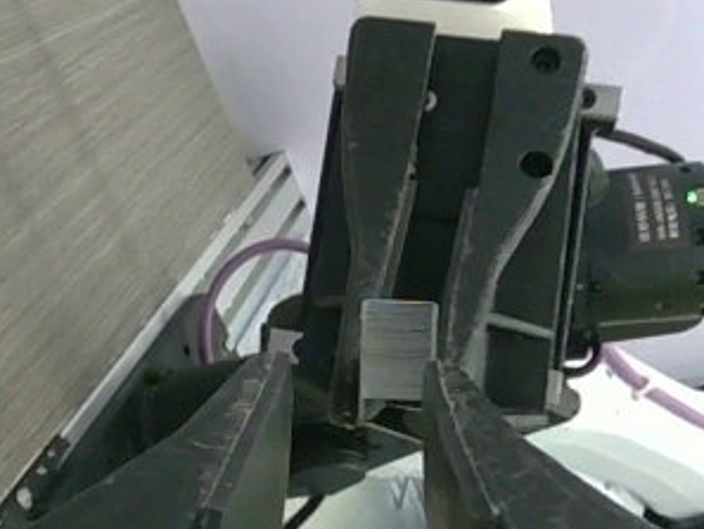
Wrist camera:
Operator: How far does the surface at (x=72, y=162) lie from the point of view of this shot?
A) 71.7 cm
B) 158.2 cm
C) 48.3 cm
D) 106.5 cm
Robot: C
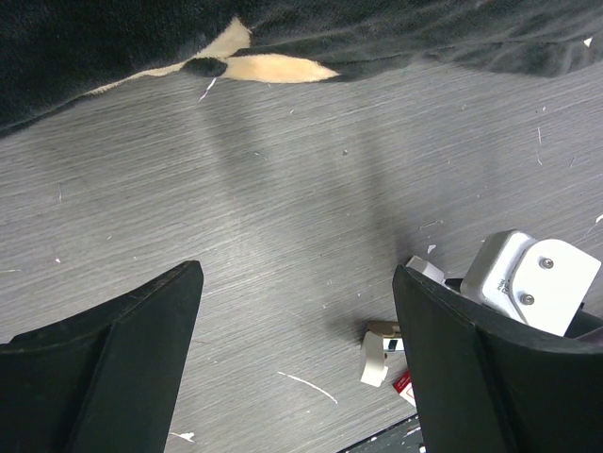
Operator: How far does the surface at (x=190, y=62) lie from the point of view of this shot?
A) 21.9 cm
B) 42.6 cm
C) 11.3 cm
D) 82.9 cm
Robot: A
